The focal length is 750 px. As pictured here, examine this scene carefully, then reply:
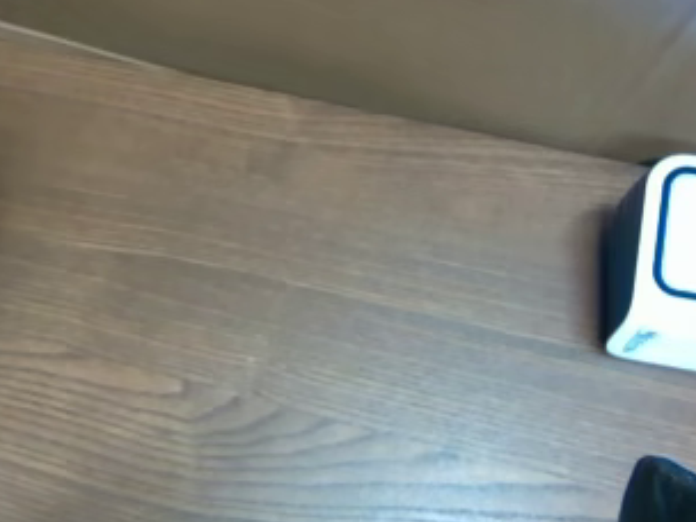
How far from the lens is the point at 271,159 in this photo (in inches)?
23.31

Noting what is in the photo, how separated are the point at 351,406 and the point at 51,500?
20.9 cm

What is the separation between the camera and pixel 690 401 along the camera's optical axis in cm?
55.5

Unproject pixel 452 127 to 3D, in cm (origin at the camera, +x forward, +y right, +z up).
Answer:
(62.9, 8.2, 11.0)

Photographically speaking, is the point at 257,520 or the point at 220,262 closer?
the point at 257,520

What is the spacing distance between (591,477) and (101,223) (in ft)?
1.262

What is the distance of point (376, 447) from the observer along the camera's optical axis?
0.511 meters

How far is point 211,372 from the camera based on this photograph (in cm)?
51.4

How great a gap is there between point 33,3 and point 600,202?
19.63 inches

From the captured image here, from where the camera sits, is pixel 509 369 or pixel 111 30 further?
pixel 111 30

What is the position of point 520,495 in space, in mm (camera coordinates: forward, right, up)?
(512, 108, -151)

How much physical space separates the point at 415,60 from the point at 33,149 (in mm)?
311

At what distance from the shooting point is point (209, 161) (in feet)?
1.915

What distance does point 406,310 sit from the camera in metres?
0.554

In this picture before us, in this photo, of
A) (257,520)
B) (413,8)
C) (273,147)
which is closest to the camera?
(257,520)

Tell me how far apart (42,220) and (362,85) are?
0.921ft

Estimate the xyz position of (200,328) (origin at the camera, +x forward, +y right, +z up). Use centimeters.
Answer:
(52.7, -10.7, -4.8)

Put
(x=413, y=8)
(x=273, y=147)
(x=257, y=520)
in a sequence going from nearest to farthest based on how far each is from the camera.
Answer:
1. (x=257, y=520)
2. (x=413, y=8)
3. (x=273, y=147)

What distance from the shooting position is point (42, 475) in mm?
469

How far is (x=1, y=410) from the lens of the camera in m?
0.481

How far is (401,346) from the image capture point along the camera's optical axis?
1.780 ft

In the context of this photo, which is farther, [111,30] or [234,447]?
[111,30]

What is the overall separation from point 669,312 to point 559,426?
0.102 meters
